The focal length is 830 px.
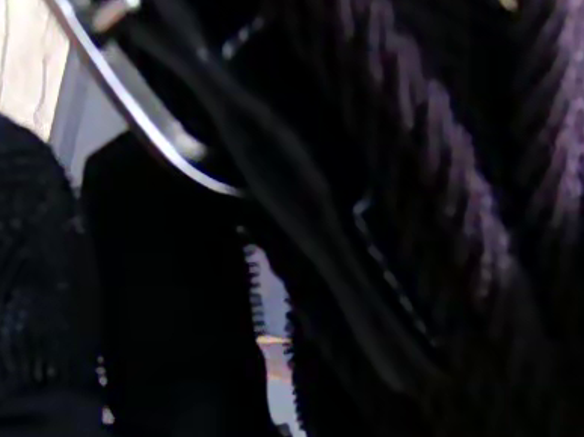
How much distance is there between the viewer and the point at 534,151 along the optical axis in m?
0.089

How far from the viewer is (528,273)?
0.289ft

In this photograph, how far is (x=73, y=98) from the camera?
0.553 m

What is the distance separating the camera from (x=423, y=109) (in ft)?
0.283
